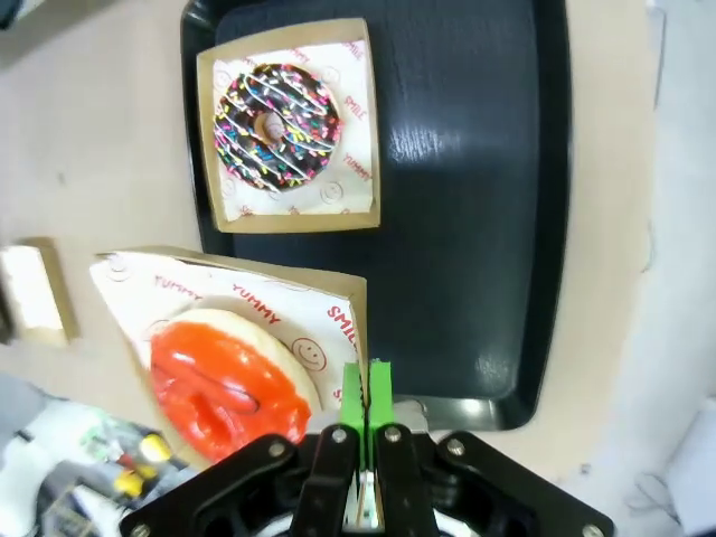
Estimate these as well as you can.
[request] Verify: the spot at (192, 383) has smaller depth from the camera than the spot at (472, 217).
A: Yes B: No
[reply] A: Yes
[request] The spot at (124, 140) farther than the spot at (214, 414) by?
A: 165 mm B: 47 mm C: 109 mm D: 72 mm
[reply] A: 165 mm
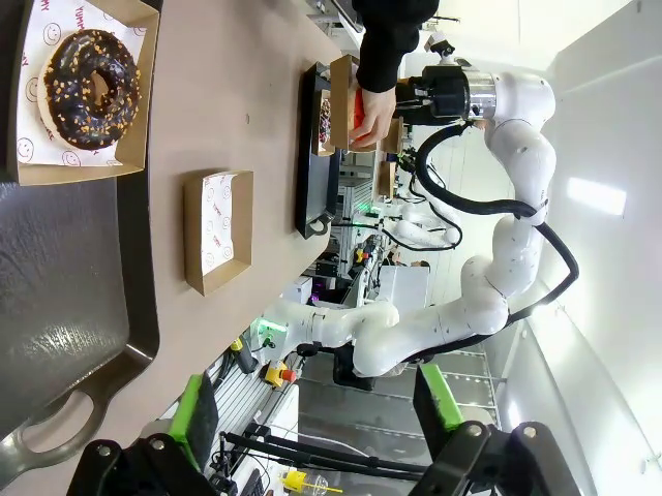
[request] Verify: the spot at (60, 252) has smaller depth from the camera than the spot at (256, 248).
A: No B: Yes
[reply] B: Yes
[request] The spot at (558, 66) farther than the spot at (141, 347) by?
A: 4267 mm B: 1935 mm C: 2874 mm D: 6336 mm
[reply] C: 2874 mm
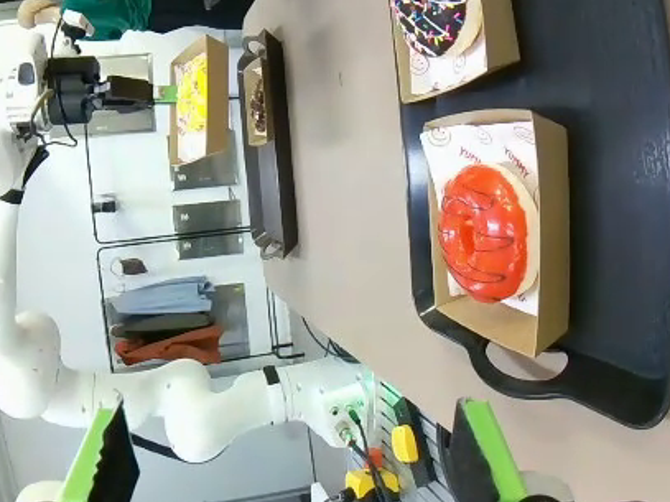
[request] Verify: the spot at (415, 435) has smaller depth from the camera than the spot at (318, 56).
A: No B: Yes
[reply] A: No
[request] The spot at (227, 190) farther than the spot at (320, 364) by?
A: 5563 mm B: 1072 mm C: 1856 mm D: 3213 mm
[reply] D: 3213 mm
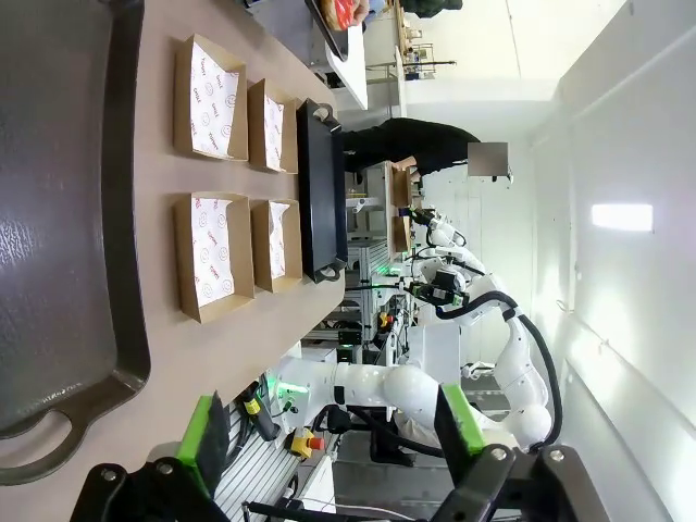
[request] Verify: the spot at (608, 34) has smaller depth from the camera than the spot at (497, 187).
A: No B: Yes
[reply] B: Yes
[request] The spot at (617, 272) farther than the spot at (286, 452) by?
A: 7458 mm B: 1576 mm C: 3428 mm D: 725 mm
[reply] B: 1576 mm
